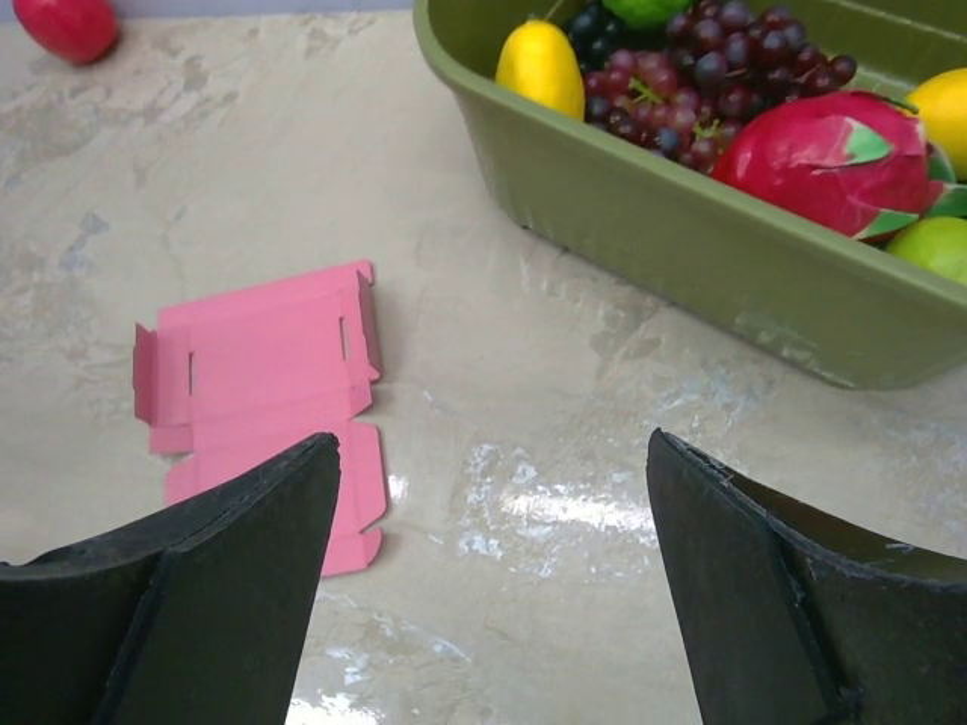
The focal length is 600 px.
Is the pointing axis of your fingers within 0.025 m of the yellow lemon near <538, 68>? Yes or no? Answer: no
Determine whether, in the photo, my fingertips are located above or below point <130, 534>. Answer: above
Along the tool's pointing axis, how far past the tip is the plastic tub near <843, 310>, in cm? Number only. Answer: 12.8
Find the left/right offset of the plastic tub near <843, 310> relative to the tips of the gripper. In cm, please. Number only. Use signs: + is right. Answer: 17.3
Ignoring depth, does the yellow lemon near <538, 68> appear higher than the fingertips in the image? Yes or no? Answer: yes
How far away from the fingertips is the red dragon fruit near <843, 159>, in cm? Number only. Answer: 28.2
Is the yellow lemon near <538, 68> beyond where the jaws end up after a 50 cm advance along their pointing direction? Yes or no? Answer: no
